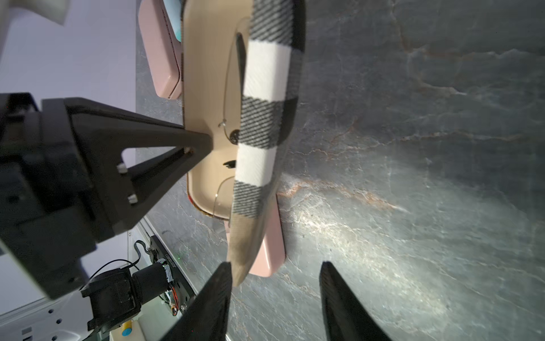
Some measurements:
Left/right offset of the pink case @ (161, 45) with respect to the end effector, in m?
0.168 meters left.

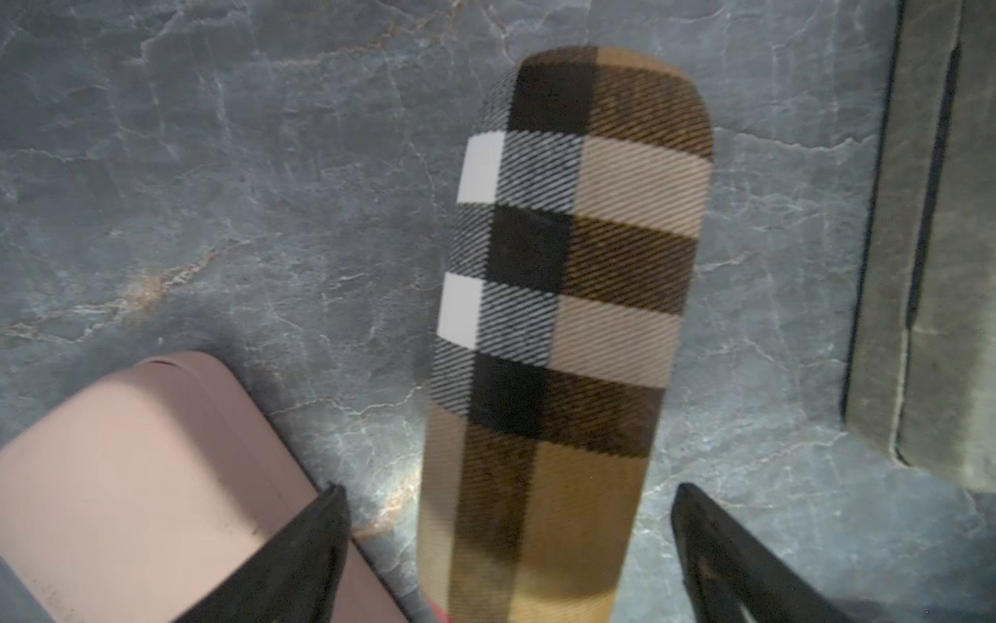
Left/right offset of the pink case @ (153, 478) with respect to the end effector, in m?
0.101 meters left.

